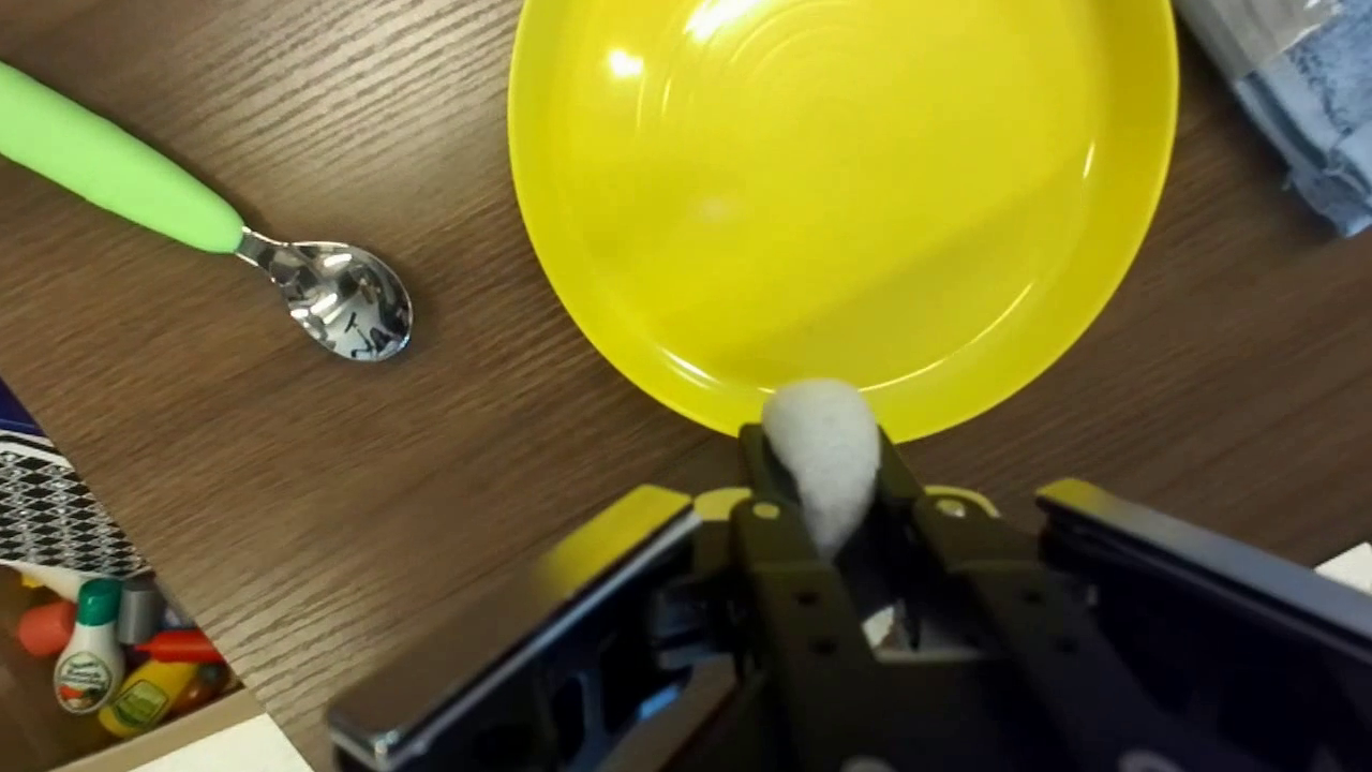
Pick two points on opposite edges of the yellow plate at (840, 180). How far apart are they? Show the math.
Real size ~ 17.9 cm
Edge pixels: (525, 220), (1148, 220)
Size in pixels = 1148 - 525 = 623 px
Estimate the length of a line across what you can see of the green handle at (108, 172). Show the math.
Real size ~ 2.0 cm
Edge pixels: (92, 203), (129, 135)
Size in pixels = sqrt((129 - 92)**2 + (203 - 135)**2) = 77 px
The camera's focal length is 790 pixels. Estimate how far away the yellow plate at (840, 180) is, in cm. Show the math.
Distance from the camera = focal length * real size / size in pixels = 790 * 17.9 / 623 = 22.7 cm
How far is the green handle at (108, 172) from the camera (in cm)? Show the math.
Distance from the camera = focal length * real size / size in pixels = 790 * 2.0 / 77 = 20.5 cm
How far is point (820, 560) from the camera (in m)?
0.11
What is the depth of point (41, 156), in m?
0.20
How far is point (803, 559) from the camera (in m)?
0.11
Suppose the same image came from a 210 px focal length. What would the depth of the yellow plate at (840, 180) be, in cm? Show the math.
Distance from the camera = focal length * real size / size in pixels = 210 * 17.9 / 623 = 6.0 cm
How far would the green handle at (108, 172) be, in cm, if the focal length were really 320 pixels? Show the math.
Distance from the camera = focal length * real size / size in pixels = 320 * 2.0 / 77 = 8.3 cm
